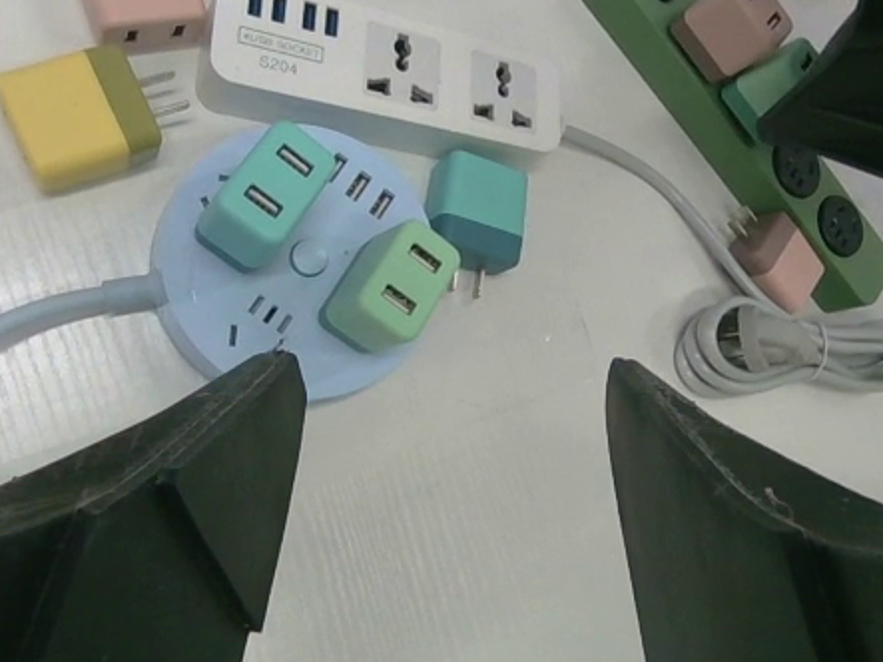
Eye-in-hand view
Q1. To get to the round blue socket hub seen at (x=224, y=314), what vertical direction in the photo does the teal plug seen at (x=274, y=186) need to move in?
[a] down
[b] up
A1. a

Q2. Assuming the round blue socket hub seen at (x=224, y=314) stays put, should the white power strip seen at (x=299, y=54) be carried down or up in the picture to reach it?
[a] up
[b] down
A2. b

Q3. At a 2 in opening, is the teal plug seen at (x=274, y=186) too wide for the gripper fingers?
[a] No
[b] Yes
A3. a

